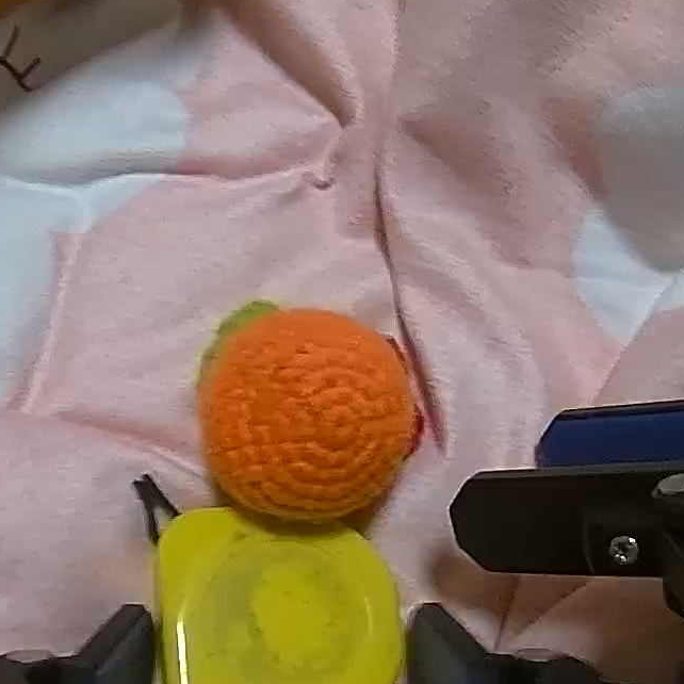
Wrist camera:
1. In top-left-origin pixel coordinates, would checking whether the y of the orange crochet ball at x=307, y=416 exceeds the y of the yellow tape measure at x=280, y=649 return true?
No
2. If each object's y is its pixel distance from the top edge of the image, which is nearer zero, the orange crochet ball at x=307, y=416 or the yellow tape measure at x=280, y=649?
The orange crochet ball
